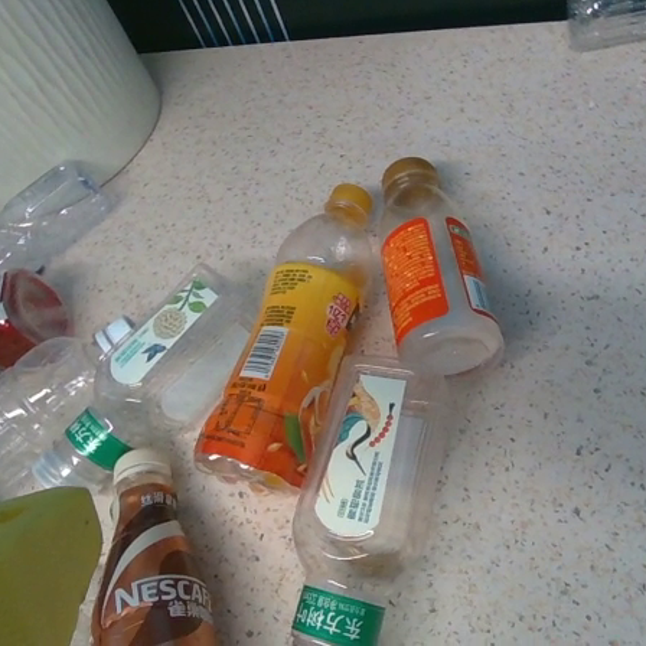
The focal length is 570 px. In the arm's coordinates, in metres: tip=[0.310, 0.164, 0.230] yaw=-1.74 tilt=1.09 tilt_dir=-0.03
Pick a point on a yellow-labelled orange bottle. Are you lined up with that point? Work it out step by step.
Yellow-labelled orange bottle: at (258, 437)
Where the gripper would land, going straight down: (494, 632)
Error right in the picture ~ -0.100 m
Error up in the picture ~ 0.083 m
Picture right, in the arm's axes = (cos(yaw), sin(yaw)) = (cos(-1.74), sin(-1.74)) = (-0.168, -0.986)
Picture up, in the arm's axes = (-sin(yaw), cos(yaw)) = (0.986, -0.168)
Move = error right * picture right + error up * picture up = -0.100 * (-0.168, -0.986) + 0.083 * (0.986, -0.168) = (0.099, 0.085) m
New position = tip + move = (0.310, 0.164) + (0.099, 0.085) = (0.409, 0.249) m
Distance to move = sqrt(0.099**2 + 0.085**2) = 0.130 m
Lined up (within 0.02 m)? 0.130 >= 0.02, so no
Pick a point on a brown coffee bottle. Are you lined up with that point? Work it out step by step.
Brown coffee bottle: at (153, 599)
Where the gripper would land, going straight down: (494, 632)
Error right in the picture ~ -0.151 m
Error up in the picture ~ 0.013 m
Picture right, in the arm's axes = (cos(yaw), sin(yaw)) = (cos(-1.74), sin(-1.74)) = (-0.168, -0.986)
Picture up, in the arm's axes = (-sin(yaw), cos(yaw)) = (0.986, -0.168)
Move = error right * picture right + error up * picture up = -0.151 * (-0.168, -0.986) + 0.013 * (0.986, -0.168) = (0.038, 0.147) m
New position = tip + move = (0.310, 0.164) + (0.038, 0.147) = (0.348, 0.311) m
Distance to move = sqrt(0.038**2 + 0.147**2) = 0.152 m
Lined up (within 0.02 m)? 0.152 >= 0.02, so no
